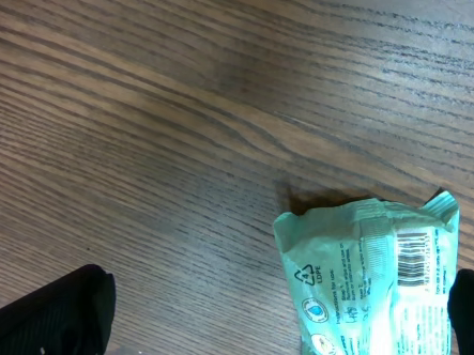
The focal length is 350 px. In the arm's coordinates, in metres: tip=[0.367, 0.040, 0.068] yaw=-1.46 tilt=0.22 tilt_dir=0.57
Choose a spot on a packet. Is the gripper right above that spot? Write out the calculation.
Packet: at (367, 249)
Spot straight below the gripper: (289, 192)
Offset right in the picture ~ 0.036 m
Offset up in the picture ~ -0.018 m
Picture right, in the arm's axes = (cos(yaw), sin(yaw)) = (cos(-1.46), sin(-1.46)) = (0.111, -0.994)
Picture up, in the arm's axes = (-sin(yaw), cos(yaw)) = (0.994, 0.111)
Move = offset right * picture right + offset up * picture up = 0.036 * (0.111, -0.994) + (-0.018) * (0.994, 0.111) = (-0.014, -0.038) m
New position = tip + move = (0.367, 0.040) + (-0.014, -0.038) = (0.353, 0.002) m
Length of the move = sqrt((-0.014)**2 + (-0.038)**2) = 0.040 m
Lined up (within 0.02 m)? 0.040 >= 0.02, so no
